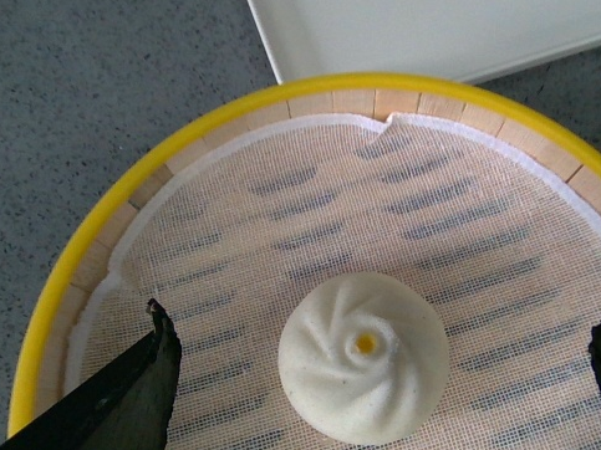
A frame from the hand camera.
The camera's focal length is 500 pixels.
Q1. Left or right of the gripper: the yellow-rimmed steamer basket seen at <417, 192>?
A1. right

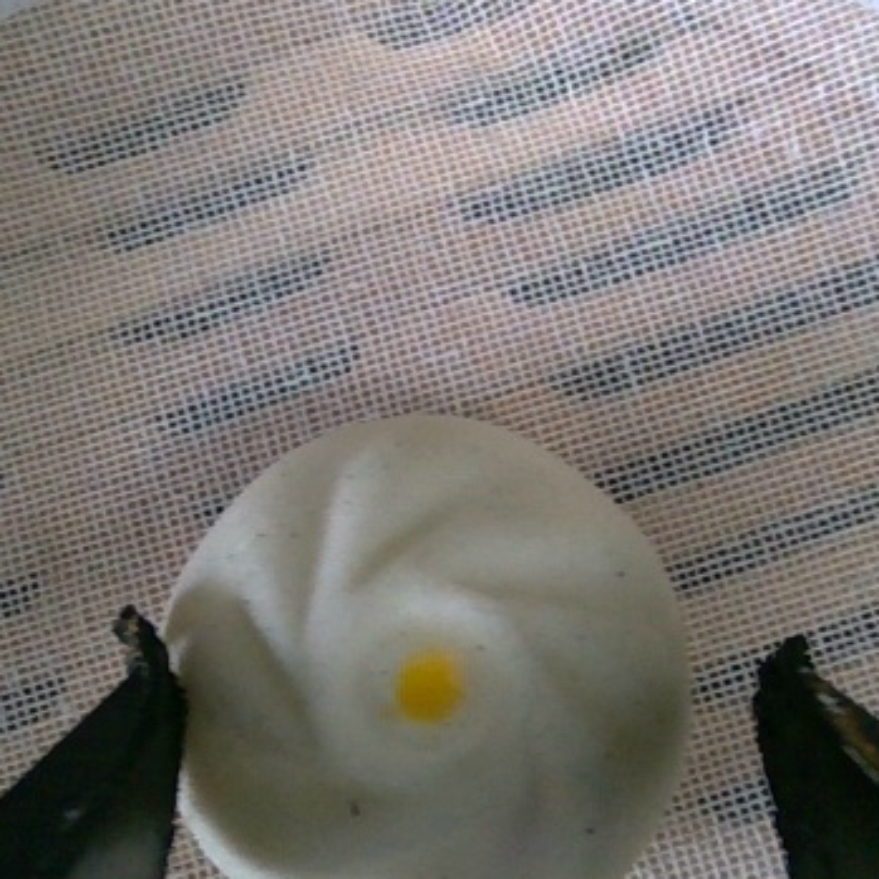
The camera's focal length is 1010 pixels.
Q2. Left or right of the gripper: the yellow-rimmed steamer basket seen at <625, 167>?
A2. right

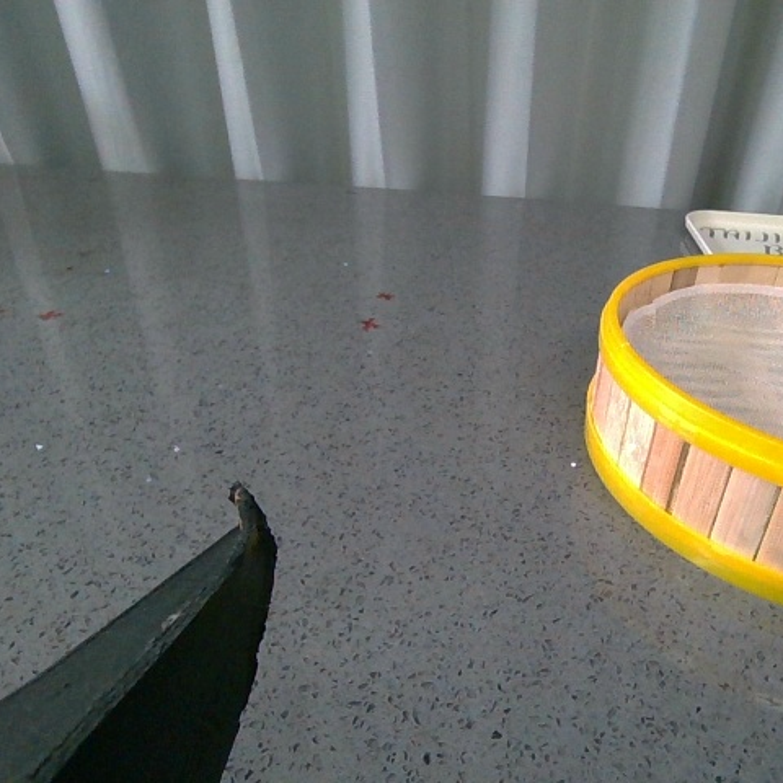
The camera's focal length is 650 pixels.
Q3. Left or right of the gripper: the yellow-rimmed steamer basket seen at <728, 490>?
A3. right

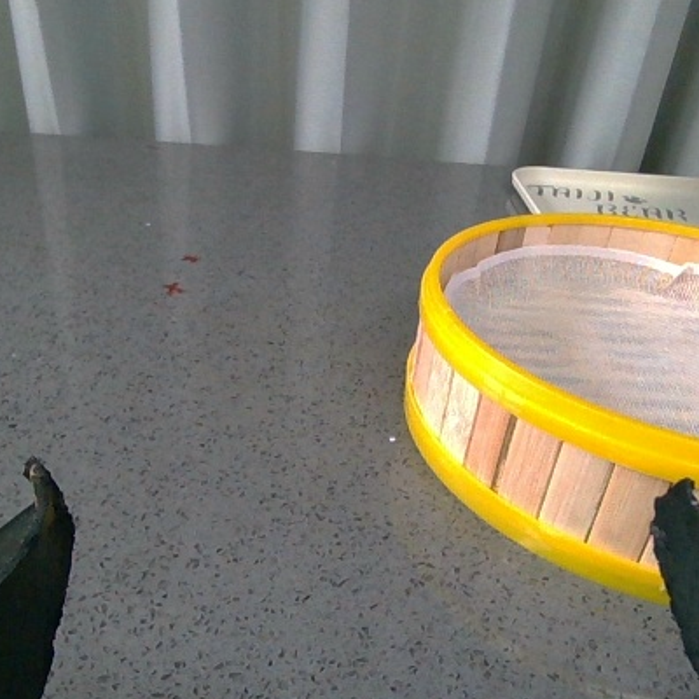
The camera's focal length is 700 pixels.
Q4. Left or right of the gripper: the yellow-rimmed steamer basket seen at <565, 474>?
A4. right

